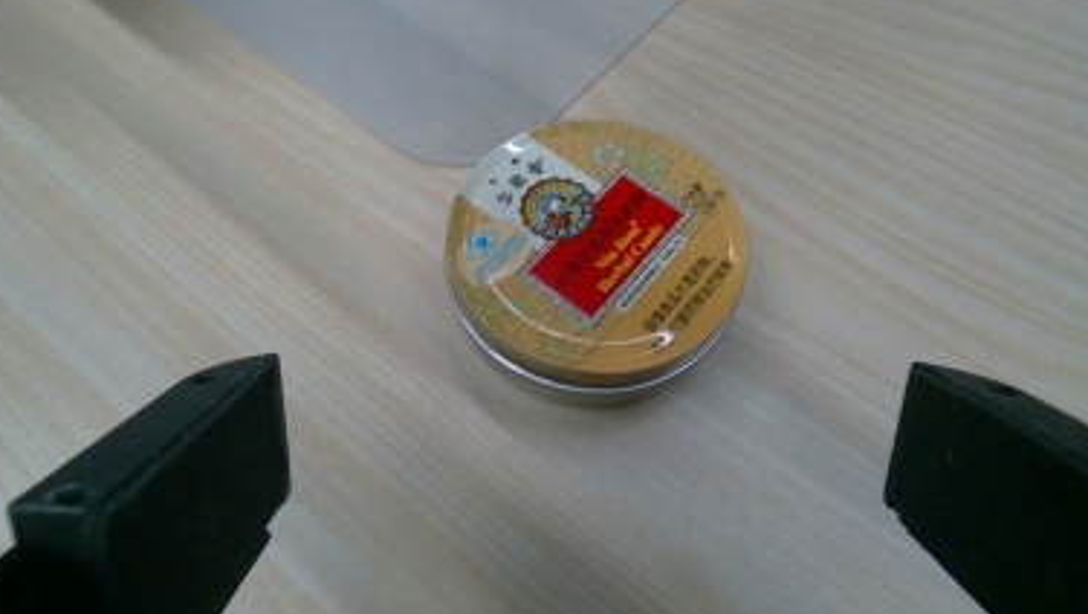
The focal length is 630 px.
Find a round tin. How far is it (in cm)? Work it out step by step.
Location: (597, 250)
Edge pixels: (461, 192), (725, 324)
Size in pixels = sqrt((725 - 461)^2 + (324 - 192)^2) = 295 px
Real size ≈ 6.8 cm
Depth = focal length * real size / size in pixels = 630 * 6.8 / 295 = 14.5 cm
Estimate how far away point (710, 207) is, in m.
0.15
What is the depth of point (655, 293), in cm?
14.0
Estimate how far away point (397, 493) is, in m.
0.14
